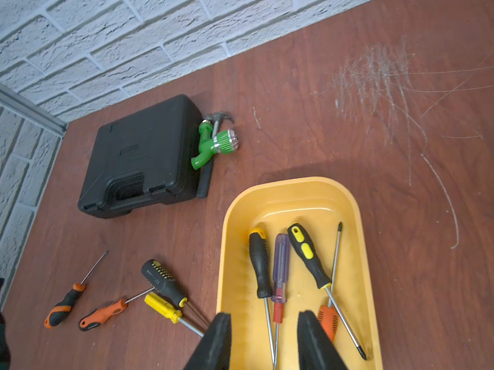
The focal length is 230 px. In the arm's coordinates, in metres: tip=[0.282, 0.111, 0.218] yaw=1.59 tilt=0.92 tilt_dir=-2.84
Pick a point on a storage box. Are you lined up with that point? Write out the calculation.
Storage box: pixel (223, 260)
Spot straight below the gripper: (323, 310)
Error right in the image ~ -0.109 m
Error up in the image ~ 0.051 m
Image right, in the arm's axes = (cos(yaw), sin(yaw)) = (cos(1.59), sin(1.59)) = (-0.019, 1.000)
Image up, in the arm's axes = (-sin(yaw), cos(yaw)) = (-1.000, -0.019)
Move = error right * image right + error up * image up = -0.109 * (-0.019, 1.000) + 0.051 * (-1.000, -0.019) = (-0.049, -0.110) m
New position = tip + move = (0.282, 0.111) + (-0.049, -0.110) = (0.233, 0.001) m
Distance to move = sqrt((-0.049)**2 + (-0.110)**2) = 0.120 m
Lined up (within 0.02 m)? 0.120 >= 0.02, so no
